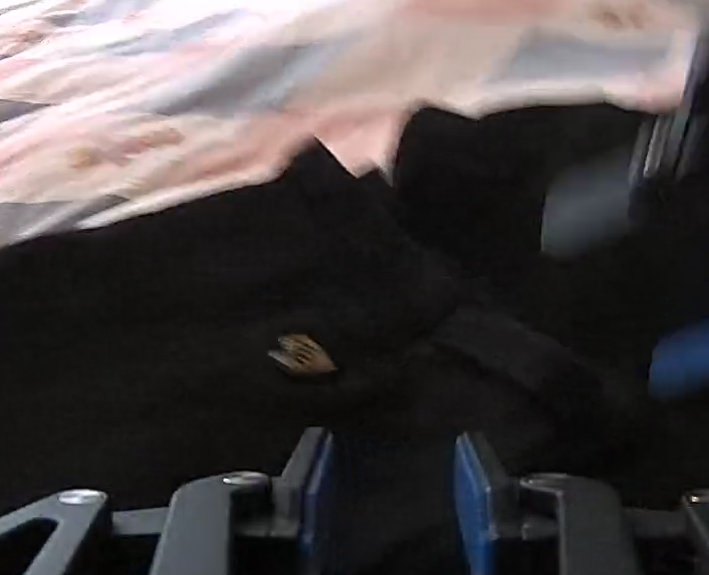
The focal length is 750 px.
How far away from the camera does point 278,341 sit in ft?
0.811

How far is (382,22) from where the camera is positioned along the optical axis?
0.623m

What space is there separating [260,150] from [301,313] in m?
0.243

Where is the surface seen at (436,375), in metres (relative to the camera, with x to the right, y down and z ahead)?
(0.025, 0.027, 0.233)

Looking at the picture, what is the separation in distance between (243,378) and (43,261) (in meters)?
0.088

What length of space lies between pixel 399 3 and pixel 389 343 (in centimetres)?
49.0

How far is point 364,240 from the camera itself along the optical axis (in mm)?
280

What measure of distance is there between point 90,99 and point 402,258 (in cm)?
44.2

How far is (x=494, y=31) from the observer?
609mm

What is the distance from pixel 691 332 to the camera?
9.46 inches

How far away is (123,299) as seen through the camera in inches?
10.00

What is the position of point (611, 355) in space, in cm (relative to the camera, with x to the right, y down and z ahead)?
(8.6, 2.3, 24.3)

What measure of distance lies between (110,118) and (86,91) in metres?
0.131

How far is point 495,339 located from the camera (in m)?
0.239

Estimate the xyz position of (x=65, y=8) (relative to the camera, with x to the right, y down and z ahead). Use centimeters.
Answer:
(-43.6, -41.3, 102.0)

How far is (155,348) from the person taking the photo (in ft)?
0.796

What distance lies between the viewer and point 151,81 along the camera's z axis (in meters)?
0.619
